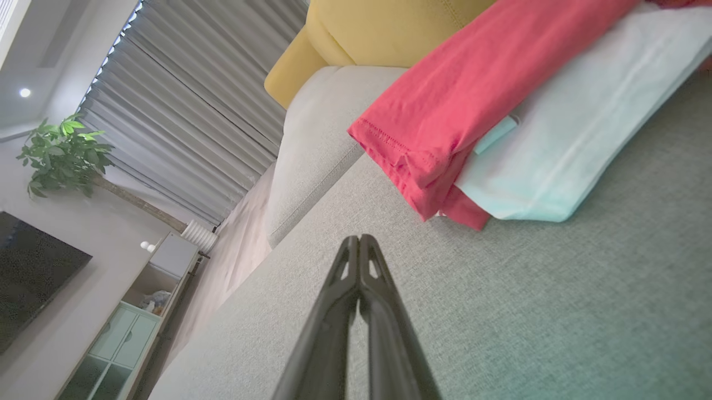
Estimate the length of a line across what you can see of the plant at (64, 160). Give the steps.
True size ≈ 67.0 cm
Endpoints: (64, 119), (65, 189)
Apparent size = √((65 - 64)² + (189 - 119)²) = 70 px
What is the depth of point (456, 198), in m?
0.166
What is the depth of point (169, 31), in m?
2.781
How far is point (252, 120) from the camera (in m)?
3.351
